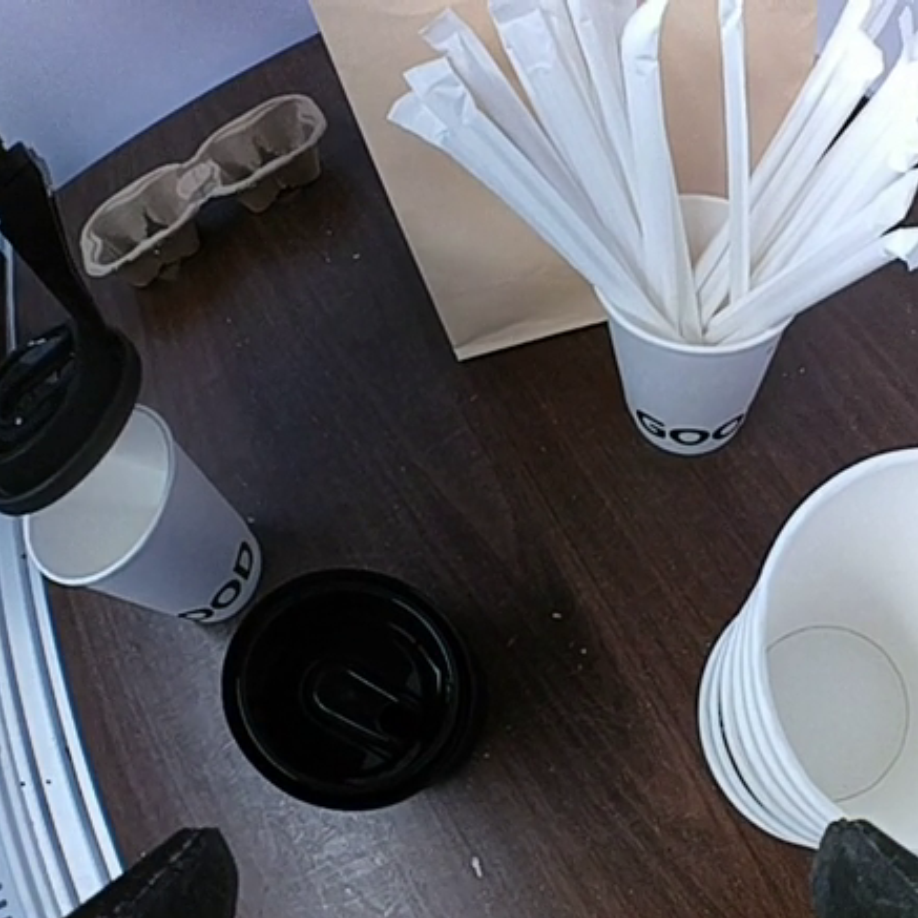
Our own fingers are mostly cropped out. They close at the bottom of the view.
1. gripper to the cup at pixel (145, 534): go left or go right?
left
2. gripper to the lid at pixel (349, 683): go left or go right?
left
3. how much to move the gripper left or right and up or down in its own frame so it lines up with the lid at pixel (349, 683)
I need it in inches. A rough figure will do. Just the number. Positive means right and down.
-2, 3
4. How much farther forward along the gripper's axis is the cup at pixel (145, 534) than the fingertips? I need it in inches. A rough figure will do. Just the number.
7
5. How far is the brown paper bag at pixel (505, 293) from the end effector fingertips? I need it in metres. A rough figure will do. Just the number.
0.32
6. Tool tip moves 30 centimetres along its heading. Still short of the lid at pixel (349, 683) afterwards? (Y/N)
N
